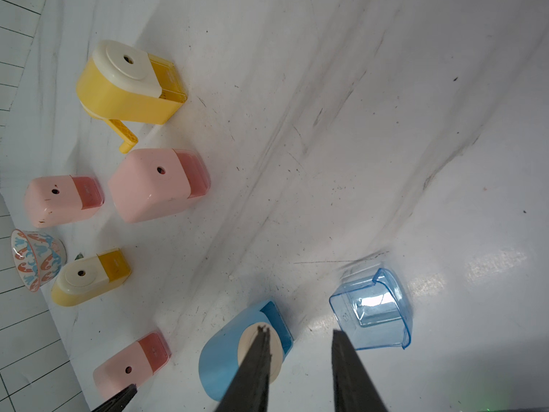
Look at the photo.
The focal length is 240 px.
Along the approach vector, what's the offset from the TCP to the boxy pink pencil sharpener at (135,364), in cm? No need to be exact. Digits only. 16
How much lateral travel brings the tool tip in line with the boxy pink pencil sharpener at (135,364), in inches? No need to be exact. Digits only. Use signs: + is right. -10
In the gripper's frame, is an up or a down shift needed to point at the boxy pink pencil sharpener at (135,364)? down
